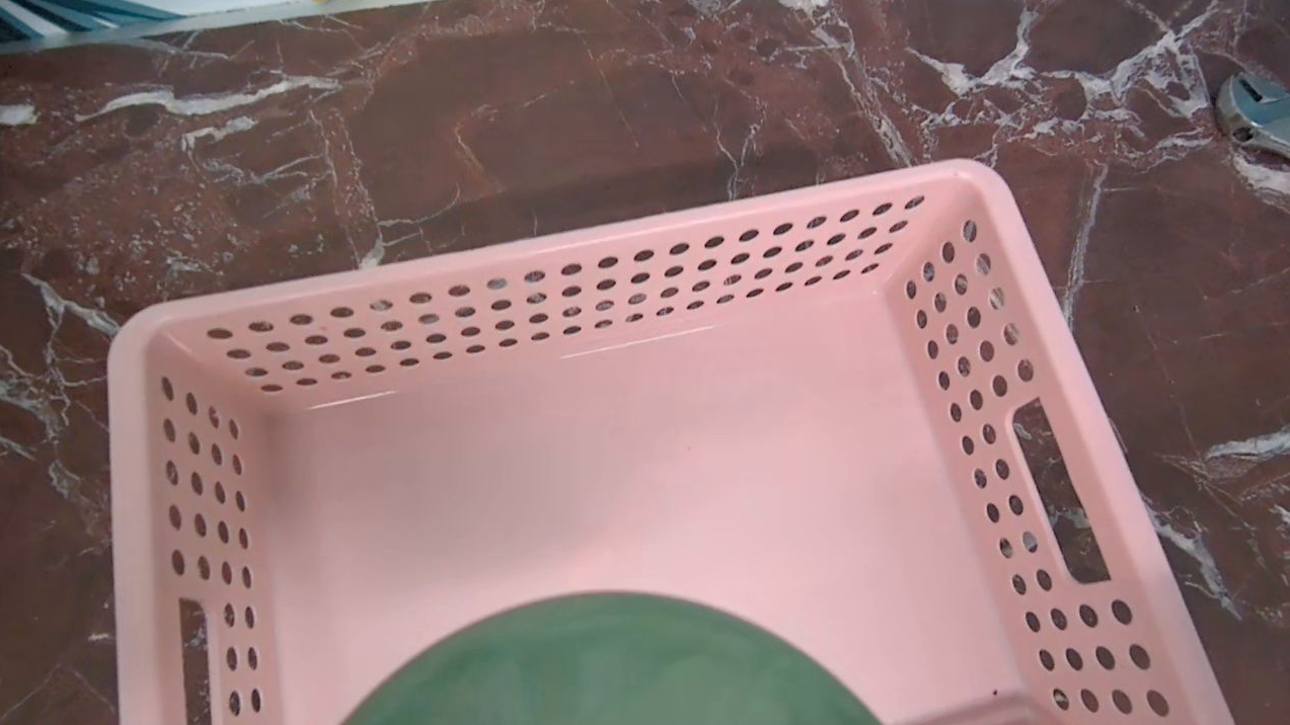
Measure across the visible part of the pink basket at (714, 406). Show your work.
True size ≈ 34.7 cm
Edges: (116, 584), (1161, 552)
Apparent size = √((1161 − 116)² + (584 − 552)²) = 1045 px
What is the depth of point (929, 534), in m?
0.317
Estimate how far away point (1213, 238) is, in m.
0.376
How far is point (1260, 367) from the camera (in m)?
0.356
